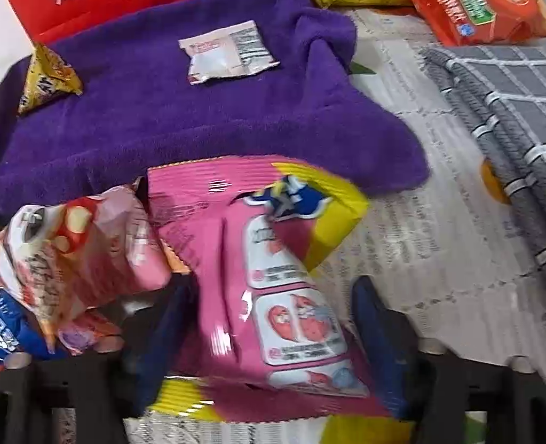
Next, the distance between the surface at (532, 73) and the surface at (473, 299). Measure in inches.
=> around 7.1 inches
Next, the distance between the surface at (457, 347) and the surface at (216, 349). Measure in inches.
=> around 4.1 inches
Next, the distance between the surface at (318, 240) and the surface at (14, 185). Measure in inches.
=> around 7.3 inches
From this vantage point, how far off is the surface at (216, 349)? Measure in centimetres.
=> around 9.0 centimetres
